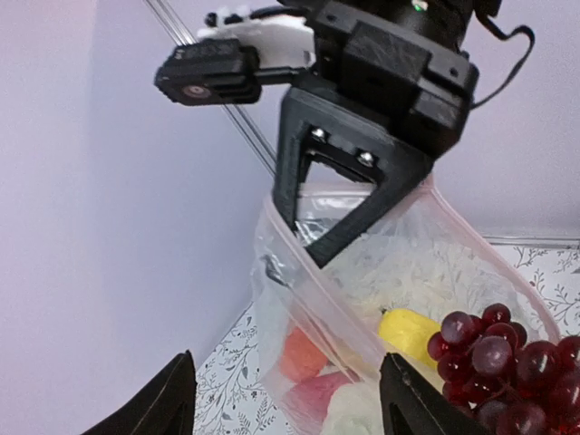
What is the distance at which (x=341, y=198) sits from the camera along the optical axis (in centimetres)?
13.0

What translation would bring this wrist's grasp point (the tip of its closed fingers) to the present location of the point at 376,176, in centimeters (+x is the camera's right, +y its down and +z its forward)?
(3.6, -6.7, 2.7)

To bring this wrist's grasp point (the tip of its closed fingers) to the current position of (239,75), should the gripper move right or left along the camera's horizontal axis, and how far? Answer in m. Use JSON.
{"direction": "left", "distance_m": 0.022}

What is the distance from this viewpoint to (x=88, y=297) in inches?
19.38

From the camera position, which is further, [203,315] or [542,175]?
[203,315]

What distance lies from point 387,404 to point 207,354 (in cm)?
65.4

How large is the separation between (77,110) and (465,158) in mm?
696

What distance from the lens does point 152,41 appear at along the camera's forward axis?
0.564m

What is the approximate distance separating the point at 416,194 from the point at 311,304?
67 millimetres

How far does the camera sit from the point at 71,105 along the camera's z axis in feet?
1.539

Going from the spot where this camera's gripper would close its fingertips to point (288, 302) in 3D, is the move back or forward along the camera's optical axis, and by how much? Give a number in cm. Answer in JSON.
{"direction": "forward", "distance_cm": 3.3}

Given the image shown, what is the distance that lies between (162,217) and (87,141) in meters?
0.216

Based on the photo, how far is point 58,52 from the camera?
43.9 cm

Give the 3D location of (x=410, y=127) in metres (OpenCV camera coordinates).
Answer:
(0.043, -0.030, 0.098)

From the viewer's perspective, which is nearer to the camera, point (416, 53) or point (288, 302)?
point (416, 53)

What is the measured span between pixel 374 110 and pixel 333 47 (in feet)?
0.094

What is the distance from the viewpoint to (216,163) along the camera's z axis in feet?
2.195

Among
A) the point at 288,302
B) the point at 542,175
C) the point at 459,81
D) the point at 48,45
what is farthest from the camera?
the point at 48,45

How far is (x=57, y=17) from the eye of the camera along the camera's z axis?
423mm

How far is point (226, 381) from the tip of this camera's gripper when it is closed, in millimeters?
537

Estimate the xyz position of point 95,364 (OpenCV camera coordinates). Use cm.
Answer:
(-38.5, 30.3, 48.7)

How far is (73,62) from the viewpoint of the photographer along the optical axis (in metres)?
0.462

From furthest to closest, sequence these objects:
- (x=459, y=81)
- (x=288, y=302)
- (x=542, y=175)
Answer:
(x=542, y=175) > (x=288, y=302) > (x=459, y=81)

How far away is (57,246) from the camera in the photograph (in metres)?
0.460

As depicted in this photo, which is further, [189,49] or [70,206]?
[70,206]

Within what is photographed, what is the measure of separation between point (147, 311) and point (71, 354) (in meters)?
0.190

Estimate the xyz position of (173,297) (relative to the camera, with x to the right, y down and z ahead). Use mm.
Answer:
(-238, 176, 601)
